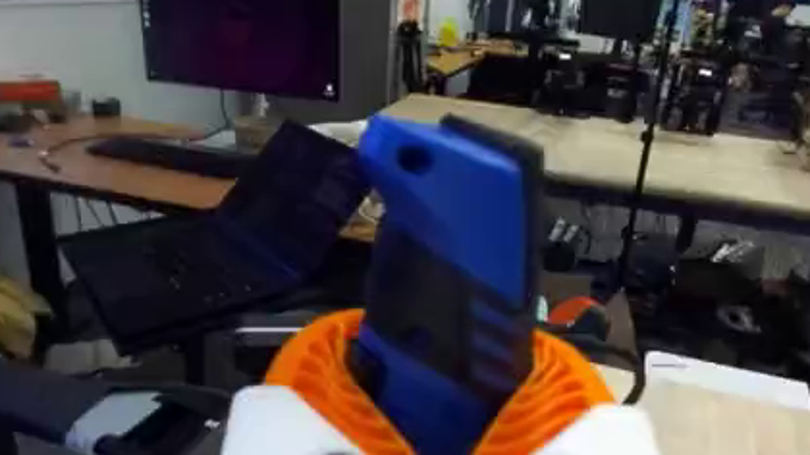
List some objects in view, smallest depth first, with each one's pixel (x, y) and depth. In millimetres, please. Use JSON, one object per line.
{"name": "black laptop", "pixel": [164, 280], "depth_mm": 932}
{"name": "black keyboard", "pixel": [182, 157], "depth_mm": 1841}

